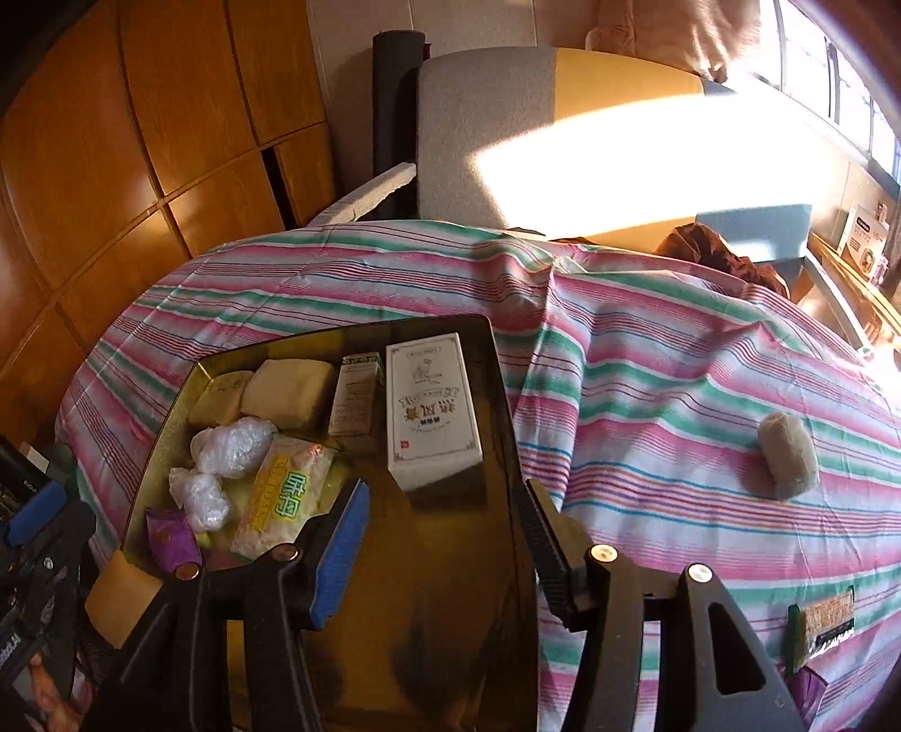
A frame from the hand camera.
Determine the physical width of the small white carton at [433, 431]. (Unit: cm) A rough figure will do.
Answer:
around 5 centimeters
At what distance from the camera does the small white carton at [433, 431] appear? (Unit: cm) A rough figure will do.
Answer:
around 19 centimeters
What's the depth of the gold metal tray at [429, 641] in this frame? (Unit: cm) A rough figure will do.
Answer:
around 16 centimeters
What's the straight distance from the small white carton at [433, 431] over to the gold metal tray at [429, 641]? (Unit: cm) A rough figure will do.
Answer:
around 13 centimeters
